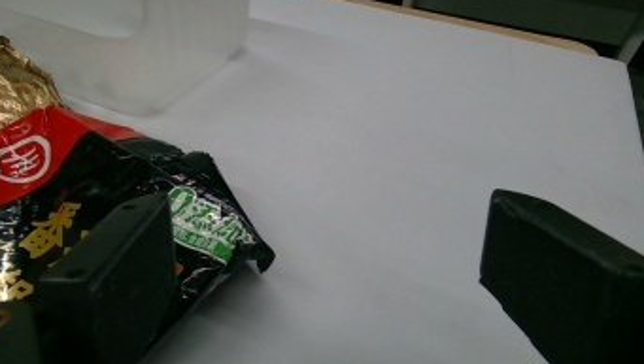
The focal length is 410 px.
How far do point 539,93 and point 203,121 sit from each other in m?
0.241

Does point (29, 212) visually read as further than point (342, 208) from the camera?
No

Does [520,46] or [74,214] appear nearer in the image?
[74,214]

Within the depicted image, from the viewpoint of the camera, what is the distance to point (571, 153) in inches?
10.14

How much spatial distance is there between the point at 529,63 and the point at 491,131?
0.389 ft

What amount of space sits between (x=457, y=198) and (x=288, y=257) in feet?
0.318

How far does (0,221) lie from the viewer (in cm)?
15.0

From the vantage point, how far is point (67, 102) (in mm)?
252

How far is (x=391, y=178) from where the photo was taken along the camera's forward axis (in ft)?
0.741

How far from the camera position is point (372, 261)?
0.601ft

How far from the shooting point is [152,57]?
223 mm

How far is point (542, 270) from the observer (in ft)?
0.264

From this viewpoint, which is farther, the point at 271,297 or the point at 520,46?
the point at 520,46

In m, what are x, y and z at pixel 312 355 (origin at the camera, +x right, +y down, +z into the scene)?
(-0.004, 0.063, 0.149)

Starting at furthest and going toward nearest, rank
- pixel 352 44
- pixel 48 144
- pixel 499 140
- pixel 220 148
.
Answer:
pixel 352 44 > pixel 499 140 > pixel 220 148 > pixel 48 144

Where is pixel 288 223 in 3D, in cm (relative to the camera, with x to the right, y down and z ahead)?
(-1.6, 2.0, 19.5)

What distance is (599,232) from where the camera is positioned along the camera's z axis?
7.9cm

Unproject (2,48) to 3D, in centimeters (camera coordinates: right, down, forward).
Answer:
(-19.3, -8.1, 23.4)

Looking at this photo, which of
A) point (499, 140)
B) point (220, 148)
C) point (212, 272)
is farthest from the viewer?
point (499, 140)

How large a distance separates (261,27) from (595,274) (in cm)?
34.1

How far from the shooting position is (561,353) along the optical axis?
7.7 centimetres

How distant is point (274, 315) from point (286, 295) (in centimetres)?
1.0

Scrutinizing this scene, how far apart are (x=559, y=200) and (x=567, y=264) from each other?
17.1cm
